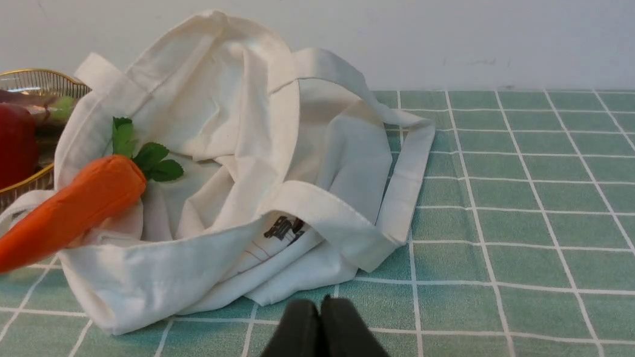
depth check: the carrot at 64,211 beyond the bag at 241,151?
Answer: no
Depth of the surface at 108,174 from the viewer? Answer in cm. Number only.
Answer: 33.5
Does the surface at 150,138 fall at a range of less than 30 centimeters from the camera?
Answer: no
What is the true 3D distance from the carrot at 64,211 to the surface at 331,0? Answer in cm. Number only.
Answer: 34.5
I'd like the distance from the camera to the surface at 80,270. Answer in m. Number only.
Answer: 0.290
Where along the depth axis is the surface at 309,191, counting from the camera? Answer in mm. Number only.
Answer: 295
